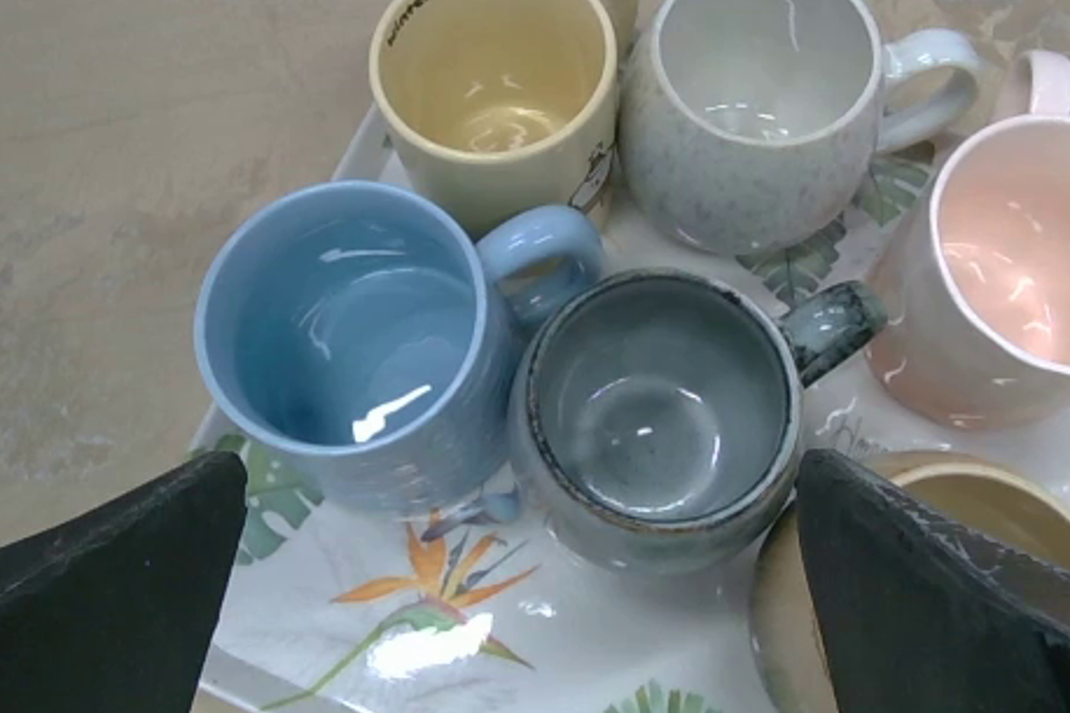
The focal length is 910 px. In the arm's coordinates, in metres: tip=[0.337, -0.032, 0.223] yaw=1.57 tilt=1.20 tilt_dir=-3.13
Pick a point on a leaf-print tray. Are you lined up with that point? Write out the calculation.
Leaf-print tray: pixel (580, 704)
Spot straight below the gripper: (563, 583)
Offset right in the picture ~ 0.005 m
Offset up in the picture ~ -0.041 m
Picture right, in the arm's axes = (cos(yaw), sin(yaw)) = (cos(1.57), sin(1.57)) = (0.001, 1.000)
Picture up, in the arm's axes = (-sin(yaw), cos(yaw)) = (-1.000, 0.001)
Move = offset right * picture right + offset up * picture up = 0.005 * (0.001, 1.000) + (-0.041) * (-1.000, 0.001) = (0.041, 0.005) m
Goal = tip + move = (0.337, -0.032) + (0.041, 0.005) = (0.378, -0.027) m
Distance to move = sqrt(0.041**2 + 0.005**2) = 0.041 m
Lined up (within 0.02 m)? 0.041 >= 0.02, so no
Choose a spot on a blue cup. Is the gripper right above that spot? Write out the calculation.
Blue cup: pixel (356, 326)
Spot straight below the gripper: (563, 583)
Offset right in the picture ~ -0.079 m
Offset up in the picture ~ 0.094 m
Picture right, in the arm's axes = (cos(yaw), sin(yaw)) = (cos(1.57), sin(1.57)) = (0.001, 1.000)
Picture up, in the arm's axes = (-sin(yaw), cos(yaw)) = (-1.000, 0.001)
Move = offset right * picture right + offset up * picture up = -0.079 * (0.001, 1.000) + 0.094 * (-1.000, 0.001) = (-0.094, -0.079) m
Goal = tip + move = (0.337, -0.032) + (-0.094, -0.079) = (0.243, -0.111) m
Distance to move = sqrt((-0.094)**2 + (-0.079)**2) = 0.123 m
Lined up (within 0.02 m)? 0.123 >= 0.02, so no
